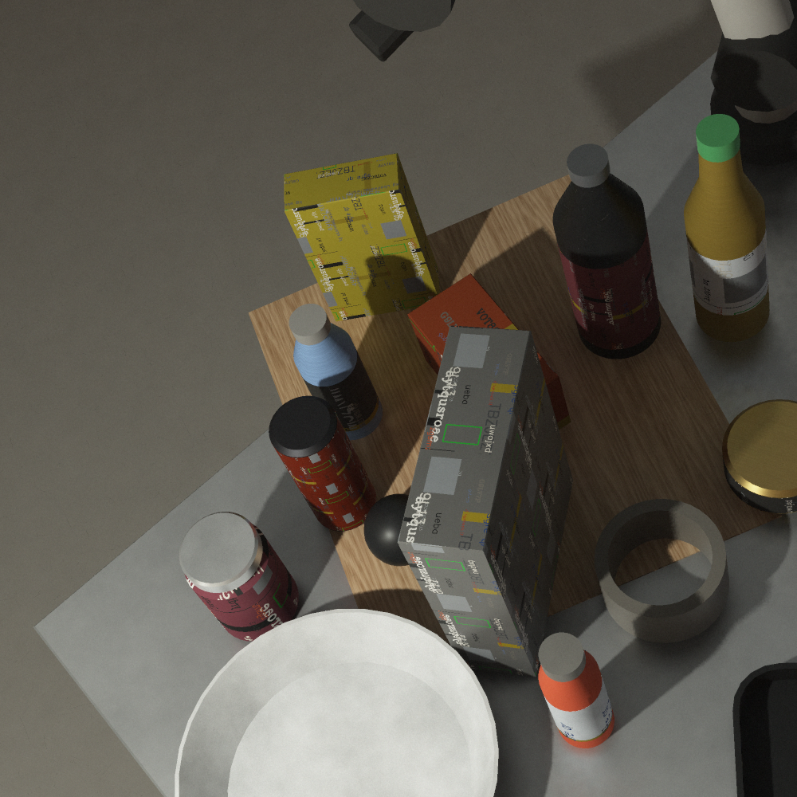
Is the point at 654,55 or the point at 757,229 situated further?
the point at 654,55

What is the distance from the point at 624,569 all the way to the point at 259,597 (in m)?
0.279

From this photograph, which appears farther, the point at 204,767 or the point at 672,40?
the point at 672,40

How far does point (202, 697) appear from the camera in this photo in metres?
1.176

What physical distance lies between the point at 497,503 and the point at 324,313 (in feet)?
0.859

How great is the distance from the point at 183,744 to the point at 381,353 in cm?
38.1

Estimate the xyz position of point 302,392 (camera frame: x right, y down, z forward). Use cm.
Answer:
(-8.3, -0.5, 135.2)

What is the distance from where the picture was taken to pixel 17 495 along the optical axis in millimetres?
2371

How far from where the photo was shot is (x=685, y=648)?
3.807ft

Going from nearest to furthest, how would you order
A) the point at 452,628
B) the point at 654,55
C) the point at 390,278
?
the point at 452,628, the point at 390,278, the point at 654,55

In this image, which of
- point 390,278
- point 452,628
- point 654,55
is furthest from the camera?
point 654,55

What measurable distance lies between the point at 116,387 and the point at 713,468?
138.6cm

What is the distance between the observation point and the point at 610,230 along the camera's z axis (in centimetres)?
116.3

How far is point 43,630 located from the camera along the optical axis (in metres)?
1.291

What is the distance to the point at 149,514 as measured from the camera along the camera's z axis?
230.0 cm

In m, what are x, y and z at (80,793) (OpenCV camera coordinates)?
(-0.424, 0.527, 2.099)

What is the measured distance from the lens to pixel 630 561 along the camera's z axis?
1204 millimetres

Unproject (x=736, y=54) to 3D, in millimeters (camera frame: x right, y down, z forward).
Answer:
(272, -277, 1266)

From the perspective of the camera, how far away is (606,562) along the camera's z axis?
115.6cm

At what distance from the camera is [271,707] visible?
3.952ft

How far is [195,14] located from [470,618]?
1.964 meters

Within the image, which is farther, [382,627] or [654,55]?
[654,55]

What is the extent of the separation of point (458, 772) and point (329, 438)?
0.858ft
